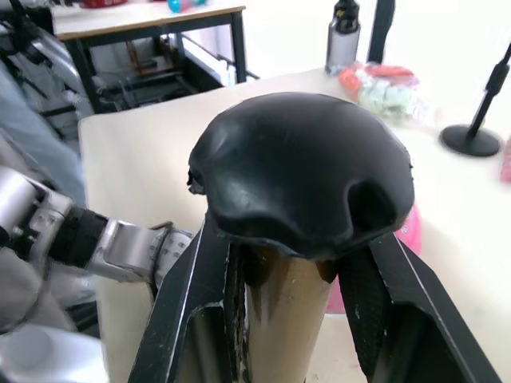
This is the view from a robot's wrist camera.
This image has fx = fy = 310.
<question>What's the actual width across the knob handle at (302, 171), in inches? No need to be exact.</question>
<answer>It measures about 2 in.</answer>
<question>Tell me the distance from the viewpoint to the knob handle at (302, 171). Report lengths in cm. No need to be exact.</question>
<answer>6 cm.</answer>
